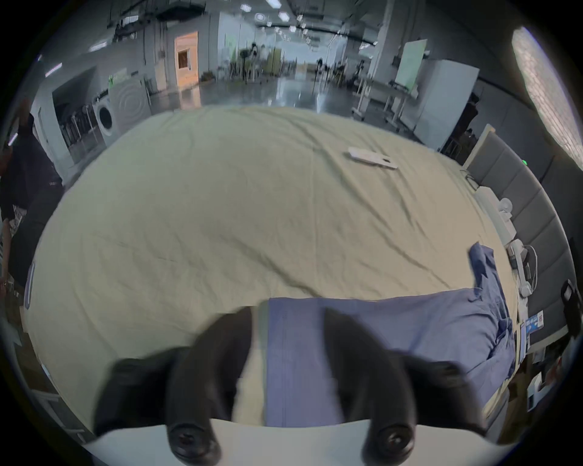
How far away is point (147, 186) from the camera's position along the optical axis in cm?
27.8

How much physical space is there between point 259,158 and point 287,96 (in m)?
3.543

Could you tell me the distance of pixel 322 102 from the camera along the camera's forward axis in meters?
2.665

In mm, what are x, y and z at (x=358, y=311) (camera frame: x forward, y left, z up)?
(192, -84, -98)

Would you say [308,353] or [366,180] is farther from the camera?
[366,180]

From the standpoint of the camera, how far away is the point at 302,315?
184 mm

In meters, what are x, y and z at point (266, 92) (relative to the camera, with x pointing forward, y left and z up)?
(2.900, 0.554, 3.087)

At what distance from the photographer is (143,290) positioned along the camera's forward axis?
16.8cm

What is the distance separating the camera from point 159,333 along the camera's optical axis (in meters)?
0.143

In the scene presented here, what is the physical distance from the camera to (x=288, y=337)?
16.9cm

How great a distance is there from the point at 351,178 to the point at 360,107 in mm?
3560

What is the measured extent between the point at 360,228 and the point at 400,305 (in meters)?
0.138

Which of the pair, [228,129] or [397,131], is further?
[397,131]

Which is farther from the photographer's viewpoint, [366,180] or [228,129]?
[228,129]

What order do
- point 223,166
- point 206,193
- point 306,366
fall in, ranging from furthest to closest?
point 223,166, point 206,193, point 306,366

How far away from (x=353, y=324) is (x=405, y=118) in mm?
4482

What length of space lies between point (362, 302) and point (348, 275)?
0.042 m

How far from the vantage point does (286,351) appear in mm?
159

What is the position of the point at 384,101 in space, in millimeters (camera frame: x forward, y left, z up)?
(3580, -2726, 3870)

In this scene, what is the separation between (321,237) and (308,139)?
1.081 feet

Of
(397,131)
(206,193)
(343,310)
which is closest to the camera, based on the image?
(343,310)

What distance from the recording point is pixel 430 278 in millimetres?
230

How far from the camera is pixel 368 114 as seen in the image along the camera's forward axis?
2591 millimetres
